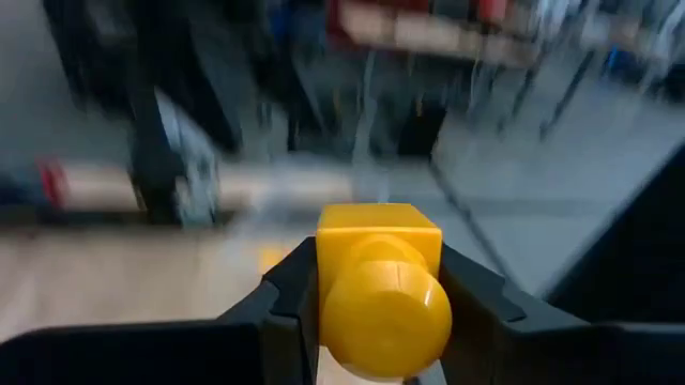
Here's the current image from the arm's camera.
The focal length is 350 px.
Say the depth of the surface at 623,182. Roughly is fine. Tell me briefly.
Roughly 3.1 m from the viewpoint.
Ranking the surface at 476,90 and the round stud at 385,310 by distance from the camera, which comes out farther? Tell me briefly.
The surface at 476,90, I'd say.
Between the yellow block at 380,283 and the surface at 571,340, which is further from where the shot was taken? Answer in a sentence.
The more distant is the yellow block at 380,283.
Please identify which of the surface at 615,40 and the surface at 412,94 is nearest the camera. Tell me briefly.
The surface at 412,94.
